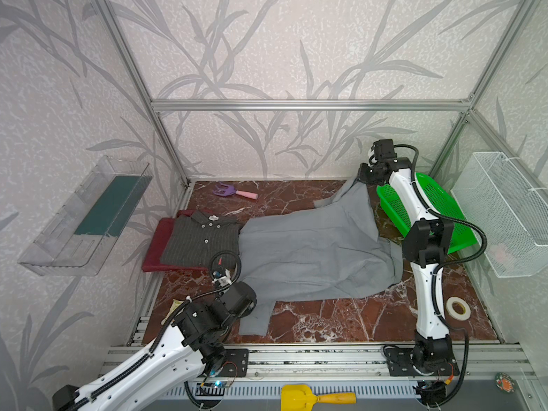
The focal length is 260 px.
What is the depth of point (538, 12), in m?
0.73
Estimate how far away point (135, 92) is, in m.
0.91
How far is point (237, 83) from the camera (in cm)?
92.8
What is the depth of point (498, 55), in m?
0.83
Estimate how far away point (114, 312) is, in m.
0.80
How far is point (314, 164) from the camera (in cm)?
123.7
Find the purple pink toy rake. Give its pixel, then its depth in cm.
(225, 190), 121.3 cm
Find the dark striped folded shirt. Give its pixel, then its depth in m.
(198, 238), 0.967 m
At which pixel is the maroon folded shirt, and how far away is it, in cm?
(159, 235), 102.1 cm
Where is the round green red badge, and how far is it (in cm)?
(504, 382), 72.2 cm
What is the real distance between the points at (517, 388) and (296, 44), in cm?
121.2
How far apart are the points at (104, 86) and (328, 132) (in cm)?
78.5
